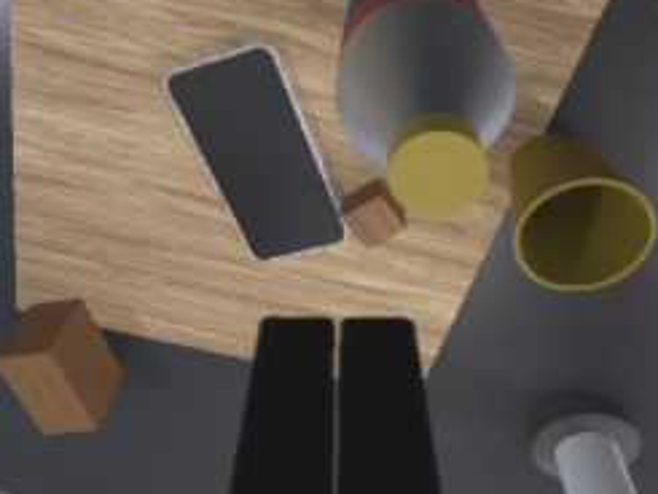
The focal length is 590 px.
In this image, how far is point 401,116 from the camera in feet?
0.607

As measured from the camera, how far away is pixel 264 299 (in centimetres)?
47.2

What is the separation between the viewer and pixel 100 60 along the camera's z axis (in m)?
0.357

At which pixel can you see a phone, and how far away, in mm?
(259, 149), 379 mm

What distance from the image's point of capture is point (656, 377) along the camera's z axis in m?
0.496

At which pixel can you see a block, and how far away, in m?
[374, 213], 0.385 m

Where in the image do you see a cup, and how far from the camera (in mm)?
(576, 218), 376 mm

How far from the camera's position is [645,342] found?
47.3 centimetres

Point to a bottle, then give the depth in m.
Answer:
(423, 79), 0.186 m

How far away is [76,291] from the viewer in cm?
48.0

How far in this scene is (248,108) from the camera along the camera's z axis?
1.186 feet

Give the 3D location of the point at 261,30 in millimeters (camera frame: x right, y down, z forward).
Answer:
(-40, -130, 337)

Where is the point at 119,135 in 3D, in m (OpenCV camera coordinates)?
(-0.140, -0.076, 0.389)

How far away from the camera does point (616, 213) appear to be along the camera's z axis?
349mm
